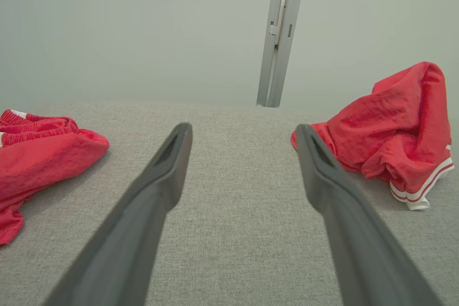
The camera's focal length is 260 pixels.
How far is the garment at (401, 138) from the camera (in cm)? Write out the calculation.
Actual size ≈ 12.9 cm
Opposite edges: (372, 91), (432, 186)
Size in the image = √((432 - 372)² + (186 - 91)²) = 112 px
Depth = focal length · actual size / size in the image = 260 · 12.9 / 112 = 29.9 cm
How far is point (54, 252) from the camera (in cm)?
21.5
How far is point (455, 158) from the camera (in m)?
0.409
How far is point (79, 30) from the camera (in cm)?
71.4
